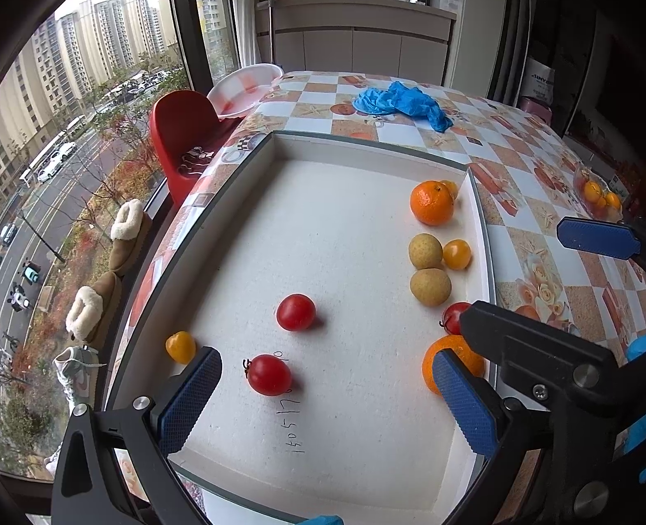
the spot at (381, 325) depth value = 15.6 centimeters
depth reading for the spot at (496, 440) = 4.6 centimeters
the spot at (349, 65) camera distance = 121.4 centimeters
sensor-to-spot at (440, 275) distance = 15.2 centimeters
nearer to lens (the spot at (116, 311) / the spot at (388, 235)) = the spot at (388, 235)
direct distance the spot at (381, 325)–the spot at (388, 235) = 7.7 centimeters
